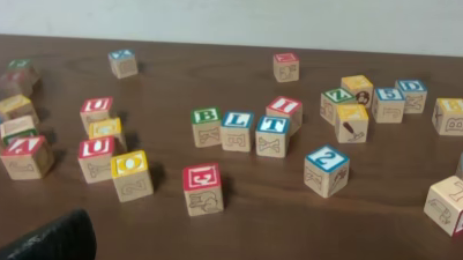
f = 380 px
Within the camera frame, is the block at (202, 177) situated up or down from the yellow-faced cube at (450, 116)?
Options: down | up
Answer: down
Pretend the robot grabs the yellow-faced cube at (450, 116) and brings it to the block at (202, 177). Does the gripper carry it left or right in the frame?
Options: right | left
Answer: left
